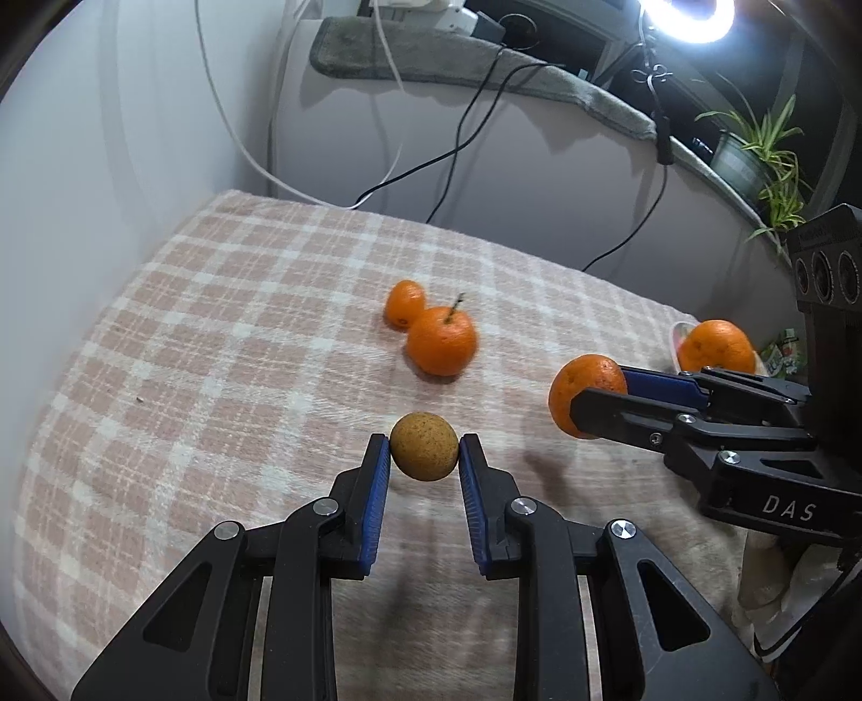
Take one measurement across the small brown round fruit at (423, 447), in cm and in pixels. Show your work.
True span ≈ 2.5 cm
Opposite edges: (423, 412), (423, 480)
Span in the image = 480 - 412 = 68 px
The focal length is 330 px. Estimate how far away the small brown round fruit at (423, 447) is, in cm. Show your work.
Depth = focal length · true span / span in the image = 330 · 2.5 / 68 = 12.1 cm
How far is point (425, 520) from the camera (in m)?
0.13
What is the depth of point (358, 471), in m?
0.10
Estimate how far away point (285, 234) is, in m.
0.23
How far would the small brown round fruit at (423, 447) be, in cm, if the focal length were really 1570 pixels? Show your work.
Depth = focal length · true span / span in the image = 1570 · 2.5 / 68 = 57.7 cm
